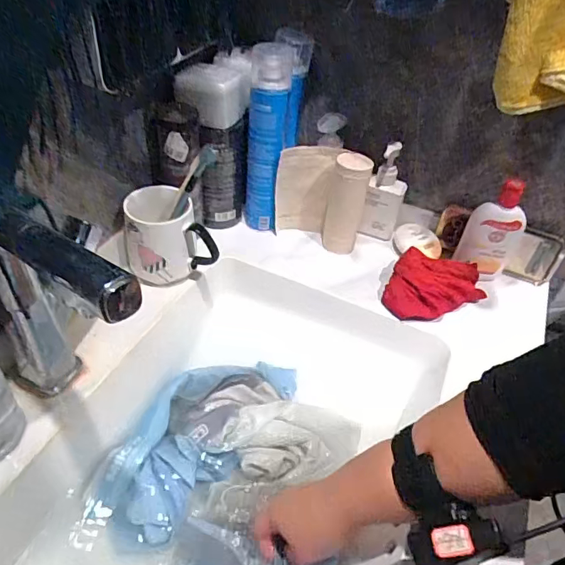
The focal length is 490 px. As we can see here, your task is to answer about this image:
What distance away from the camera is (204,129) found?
61.1cm

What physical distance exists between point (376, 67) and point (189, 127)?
26.9 cm

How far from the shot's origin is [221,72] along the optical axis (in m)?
0.608

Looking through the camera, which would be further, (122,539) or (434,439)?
(122,539)

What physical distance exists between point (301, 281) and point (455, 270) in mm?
205

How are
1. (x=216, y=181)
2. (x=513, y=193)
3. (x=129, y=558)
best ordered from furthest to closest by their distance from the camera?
1. (x=216, y=181)
2. (x=513, y=193)
3. (x=129, y=558)

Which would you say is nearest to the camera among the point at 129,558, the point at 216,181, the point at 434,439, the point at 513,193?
the point at 434,439

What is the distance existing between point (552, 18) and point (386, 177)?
0.968 feet

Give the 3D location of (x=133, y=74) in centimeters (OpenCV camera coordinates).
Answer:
(-16.3, -22.8, 53.4)

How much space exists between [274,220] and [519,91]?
367mm

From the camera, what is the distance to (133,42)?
501mm

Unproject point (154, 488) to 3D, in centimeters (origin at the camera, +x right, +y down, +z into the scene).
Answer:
(-14.0, 22.6, 53.4)

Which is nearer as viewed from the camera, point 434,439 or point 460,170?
point 434,439

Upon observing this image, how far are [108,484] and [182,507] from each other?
0.084 metres

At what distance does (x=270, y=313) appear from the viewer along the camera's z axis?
28.24 inches

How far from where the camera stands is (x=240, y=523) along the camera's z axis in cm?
50.3

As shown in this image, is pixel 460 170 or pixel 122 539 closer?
pixel 122 539

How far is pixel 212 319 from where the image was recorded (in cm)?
70.8

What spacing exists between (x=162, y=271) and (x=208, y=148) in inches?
6.72

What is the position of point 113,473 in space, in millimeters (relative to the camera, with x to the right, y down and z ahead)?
(-186, 210, 535)

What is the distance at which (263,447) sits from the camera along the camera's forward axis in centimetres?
56.7

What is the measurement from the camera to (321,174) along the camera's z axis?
26.60 inches

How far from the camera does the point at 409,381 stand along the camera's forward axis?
0.675 m
